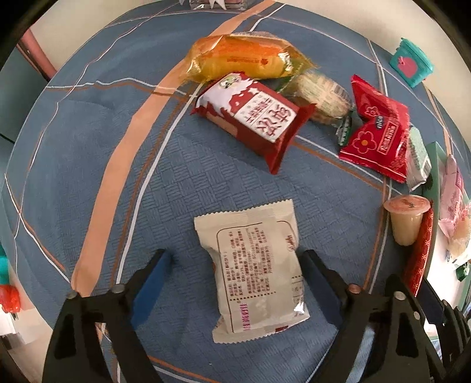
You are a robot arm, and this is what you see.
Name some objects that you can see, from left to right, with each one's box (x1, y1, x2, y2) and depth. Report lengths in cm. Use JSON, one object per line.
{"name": "orange snack packet", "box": [183, 32, 315, 83], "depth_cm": 10.6}
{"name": "red snack packet", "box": [192, 72, 315, 174], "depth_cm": 10.6}
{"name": "beige snack packet", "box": [194, 200, 309, 343], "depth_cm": 9.1}
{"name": "silver green snack packet", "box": [336, 111, 353, 147], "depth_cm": 12.1}

